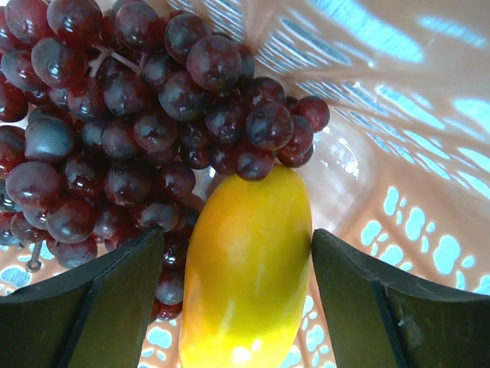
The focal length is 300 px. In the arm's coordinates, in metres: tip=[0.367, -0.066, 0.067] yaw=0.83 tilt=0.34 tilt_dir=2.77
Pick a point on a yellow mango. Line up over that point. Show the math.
Yellow mango: at (247, 267)
Going straight down, the gripper lands at: (236, 223)
Gap right in the picture ~ 0.009 m
Gap up in the picture ~ 0.002 m
Picture right, in the arm's axes = (cos(yaw), sin(yaw)) = (cos(0.83), sin(0.83)) = (0.675, 0.738)
Picture up, in the arm's axes = (-sin(yaw), cos(yaw)) = (-0.738, 0.675)
Move = gap right * picture right + gap up * picture up = 0.009 * (0.675, 0.738) + 0.002 * (-0.738, 0.675) = (0.005, 0.008) m
New position = tip + move = (0.367, -0.066) + (0.005, 0.008) = (0.372, -0.058) m
Distance to move = sqrt(0.005**2 + 0.008**2) = 0.009 m
Lined up before moving (within 0.02 m)? 0.009 < 0.02, so yes
